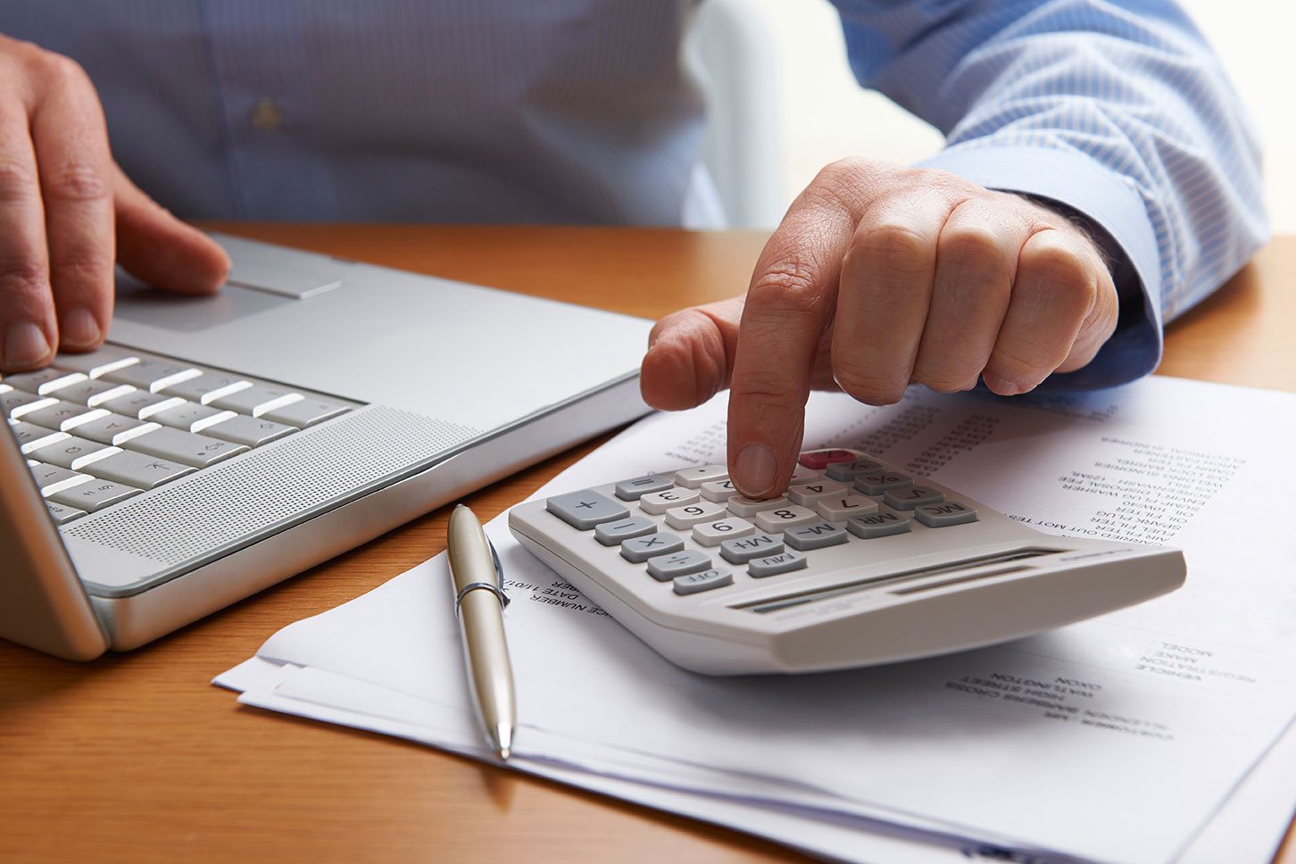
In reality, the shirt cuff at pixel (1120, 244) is 7.6 cm wide.
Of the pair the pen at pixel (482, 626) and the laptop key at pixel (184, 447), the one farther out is the laptop key.
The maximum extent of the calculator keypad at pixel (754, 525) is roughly 9.3 cm.
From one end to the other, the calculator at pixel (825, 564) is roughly 13.9 cm.
